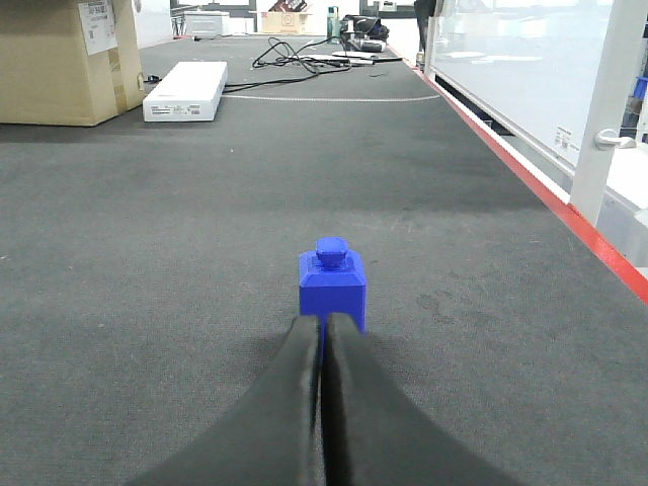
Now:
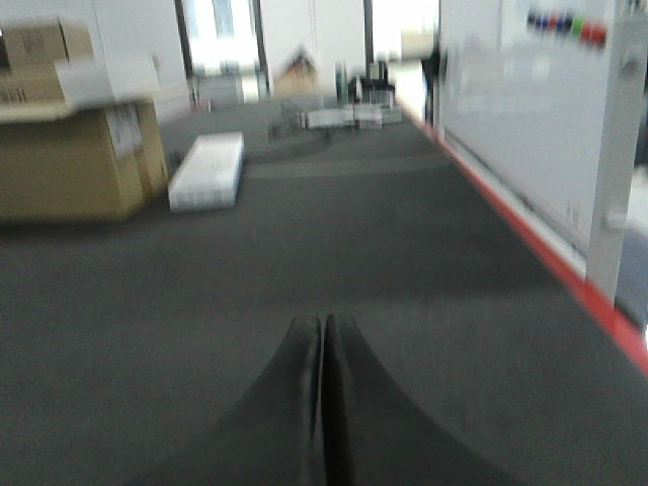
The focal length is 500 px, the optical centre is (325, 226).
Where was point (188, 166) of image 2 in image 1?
[166, 82]
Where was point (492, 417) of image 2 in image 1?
[467, 313]
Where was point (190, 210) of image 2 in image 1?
[166, 122]
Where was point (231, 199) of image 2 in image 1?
[209, 116]
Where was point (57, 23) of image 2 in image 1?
out of view
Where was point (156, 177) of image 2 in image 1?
[131, 89]
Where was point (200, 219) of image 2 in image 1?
[176, 131]
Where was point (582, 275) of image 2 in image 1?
[567, 199]
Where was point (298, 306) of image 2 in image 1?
[273, 211]
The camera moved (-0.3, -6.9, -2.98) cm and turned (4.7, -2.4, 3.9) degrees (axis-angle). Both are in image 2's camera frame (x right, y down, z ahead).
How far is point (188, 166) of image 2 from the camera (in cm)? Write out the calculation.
Match in image 1: (166, 82)
Lens distortion: small
With the camera's turn undone = (166, 82) rotated by (-4.7, 2.4, -3.9) degrees = (184, 137)
Disparity in y = 137 - 166 = -29 px
Pixels from centre = 137 - 226 = -89 px
Depth = (focal length * move down - pixels from centre * move ahead) / disparity = (500 * (-6.9) - (-89) * (-2.98)) / (-29) = (-3450 - 265.22) / (-29) = -3715.22 / (-29) = 128.1 cm
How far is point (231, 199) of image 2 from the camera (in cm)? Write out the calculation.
Match in image 1: (209, 116)
Lens distortion: small
With the camera's turn undone = (209, 116) rotated by (-4.7, 2.4, -3.9) degrees = (227, 166)
Disparity in y = 166 - 199 = -33 px
Pixels from centre = 166 - 226 = -60 px
Depth = (focal length * move down - pixels from centre * move ahead) / disparity = (500 * (-6.9) - (-60) * (-2.98)) / (-33) = (-3450 - 178.8) / (-33) = -3628.8 / (-33) = 110.0 cm
